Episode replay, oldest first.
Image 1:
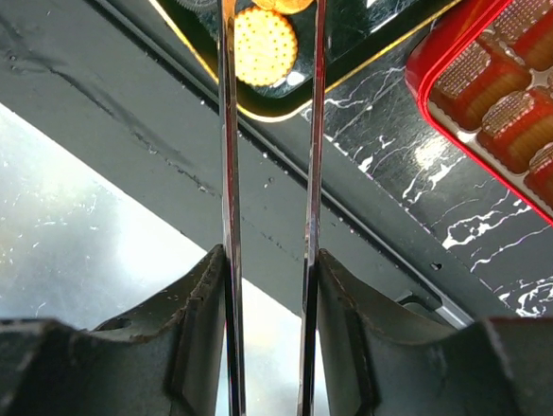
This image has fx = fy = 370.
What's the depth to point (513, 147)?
~9.7 inches

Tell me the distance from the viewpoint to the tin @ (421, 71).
~8.1 inches

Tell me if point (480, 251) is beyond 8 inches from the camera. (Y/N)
Y

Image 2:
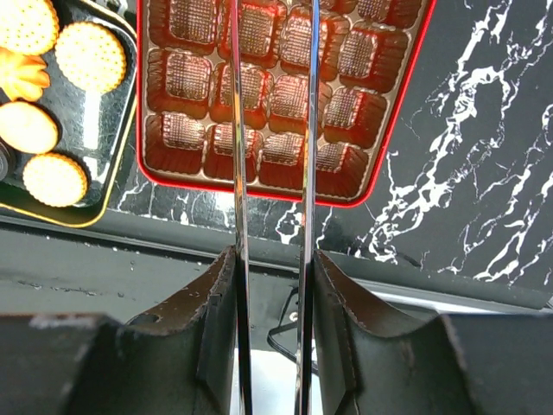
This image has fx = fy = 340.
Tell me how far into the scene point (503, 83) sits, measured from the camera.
~11.8 inches

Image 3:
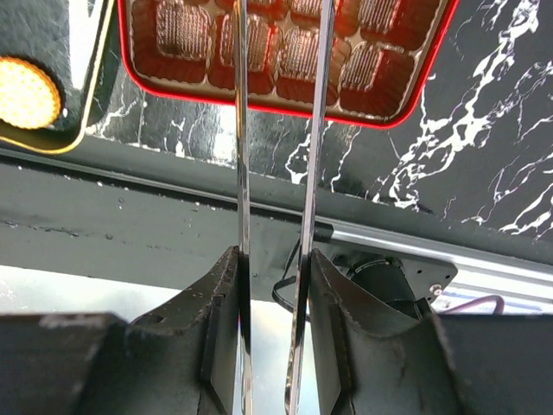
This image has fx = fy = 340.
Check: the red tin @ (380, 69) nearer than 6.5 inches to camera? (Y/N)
N

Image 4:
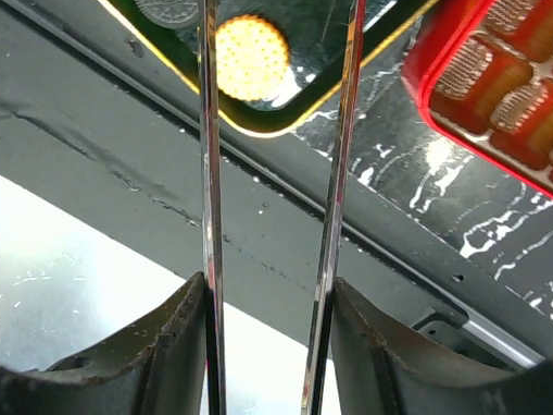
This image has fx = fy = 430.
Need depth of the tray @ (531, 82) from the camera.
~10.0 inches

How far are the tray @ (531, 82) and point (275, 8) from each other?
~6.2 inches

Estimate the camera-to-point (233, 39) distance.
~9.8 inches

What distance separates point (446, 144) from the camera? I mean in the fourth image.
~11.3 inches

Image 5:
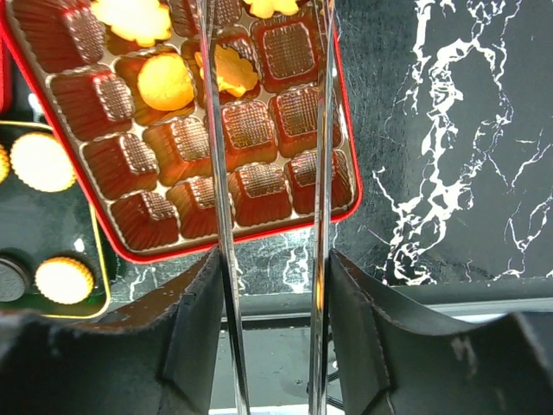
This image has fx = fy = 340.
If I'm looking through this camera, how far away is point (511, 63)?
~9.7 inches

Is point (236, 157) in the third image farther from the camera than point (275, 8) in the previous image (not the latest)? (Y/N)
Y

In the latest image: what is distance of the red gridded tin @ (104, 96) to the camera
~9.5 inches

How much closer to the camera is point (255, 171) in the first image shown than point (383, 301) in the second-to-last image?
2.4 inches

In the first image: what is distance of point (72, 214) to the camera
~14.0 inches

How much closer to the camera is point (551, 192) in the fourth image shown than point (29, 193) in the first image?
4.4 inches

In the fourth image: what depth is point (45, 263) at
~14.5 inches

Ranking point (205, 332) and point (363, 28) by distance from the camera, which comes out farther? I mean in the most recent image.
point (363, 28)

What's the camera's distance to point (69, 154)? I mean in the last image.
~8.9 inches

